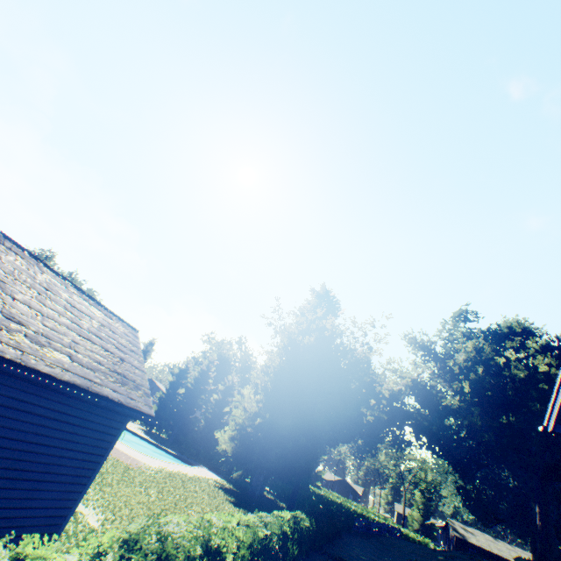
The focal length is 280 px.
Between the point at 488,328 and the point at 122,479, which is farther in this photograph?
the point at 488,328

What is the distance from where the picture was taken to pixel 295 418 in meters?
29.6

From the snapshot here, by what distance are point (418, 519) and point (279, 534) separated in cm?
8386

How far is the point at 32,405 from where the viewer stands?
19.4 feet

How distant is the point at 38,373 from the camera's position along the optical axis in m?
5.75

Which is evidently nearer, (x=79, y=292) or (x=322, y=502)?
(x=79, y=292)

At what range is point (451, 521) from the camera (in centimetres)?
5328

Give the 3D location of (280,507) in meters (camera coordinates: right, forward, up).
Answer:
(0.04, 28.33, -22.88)

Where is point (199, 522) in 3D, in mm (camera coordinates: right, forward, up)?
(-2183, 7551, -6524)

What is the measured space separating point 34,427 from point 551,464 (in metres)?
51.6

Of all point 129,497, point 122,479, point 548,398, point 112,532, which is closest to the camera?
point 112,532

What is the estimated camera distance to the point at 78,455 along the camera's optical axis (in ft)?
22.6

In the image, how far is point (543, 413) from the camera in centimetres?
3388

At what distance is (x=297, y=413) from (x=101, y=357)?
25.2 metres

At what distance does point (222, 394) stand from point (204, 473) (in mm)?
15253

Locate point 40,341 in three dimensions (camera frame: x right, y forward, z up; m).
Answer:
(-5.28, 6.17, -1.34)

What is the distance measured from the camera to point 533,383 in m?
34.7

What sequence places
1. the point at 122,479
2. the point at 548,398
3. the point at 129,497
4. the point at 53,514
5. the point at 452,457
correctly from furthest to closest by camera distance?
the point at 452,457 > the point at 548,398 > the point at 122,479 > the point at 129,497 > the point at 53,514

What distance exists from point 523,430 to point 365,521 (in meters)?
22.2

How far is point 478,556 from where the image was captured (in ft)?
102

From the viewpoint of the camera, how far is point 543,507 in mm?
33281

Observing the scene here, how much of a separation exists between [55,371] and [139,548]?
12.8 feet

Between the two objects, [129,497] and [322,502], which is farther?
[322,502]
